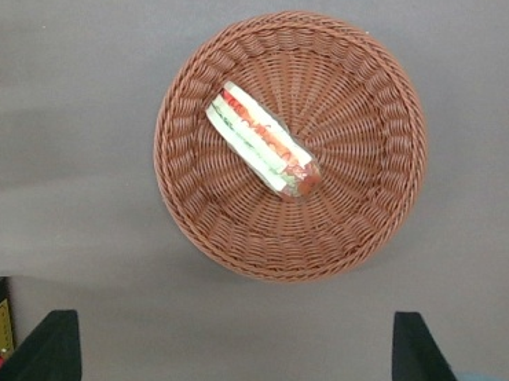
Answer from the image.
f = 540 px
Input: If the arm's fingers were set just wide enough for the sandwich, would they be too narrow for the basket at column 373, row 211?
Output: Yes.
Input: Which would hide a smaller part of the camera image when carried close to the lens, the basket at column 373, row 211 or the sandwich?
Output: The sandwich.
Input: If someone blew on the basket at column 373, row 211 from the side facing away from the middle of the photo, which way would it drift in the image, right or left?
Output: Left.
